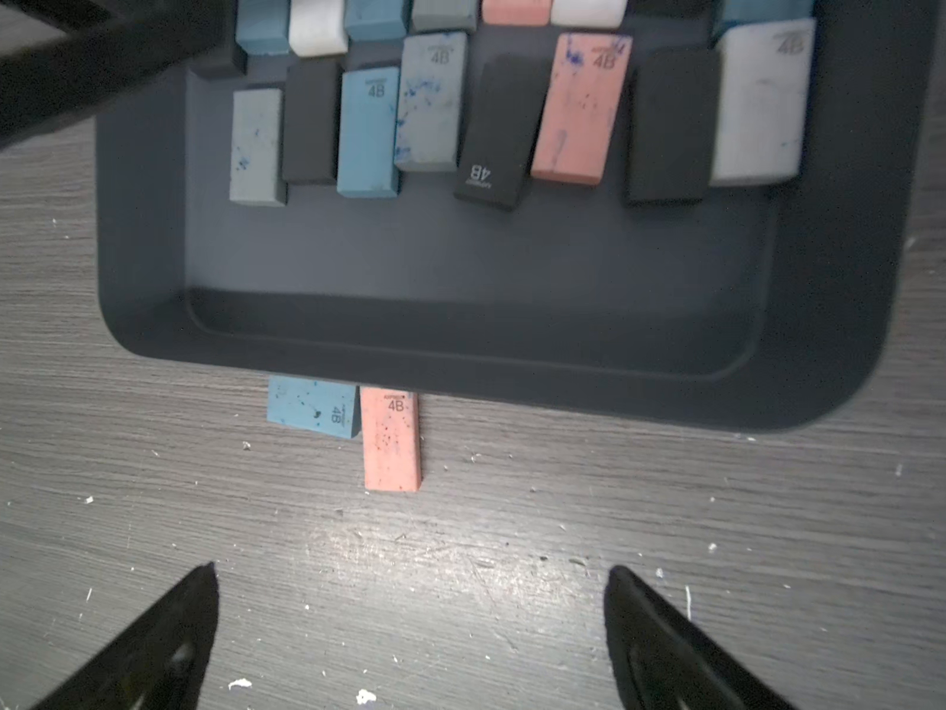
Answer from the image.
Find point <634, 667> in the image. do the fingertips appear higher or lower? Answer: higher
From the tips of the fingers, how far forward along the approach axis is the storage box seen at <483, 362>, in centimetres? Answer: 8 centimetres
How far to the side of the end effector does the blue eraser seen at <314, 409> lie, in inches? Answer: left by 2 inches
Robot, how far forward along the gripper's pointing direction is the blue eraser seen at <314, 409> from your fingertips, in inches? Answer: 3 inches
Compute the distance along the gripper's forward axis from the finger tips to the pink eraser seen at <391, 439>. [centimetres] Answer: 8 centimetres
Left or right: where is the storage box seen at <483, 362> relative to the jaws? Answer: right
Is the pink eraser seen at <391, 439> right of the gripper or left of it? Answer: left
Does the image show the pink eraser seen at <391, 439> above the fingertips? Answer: yes
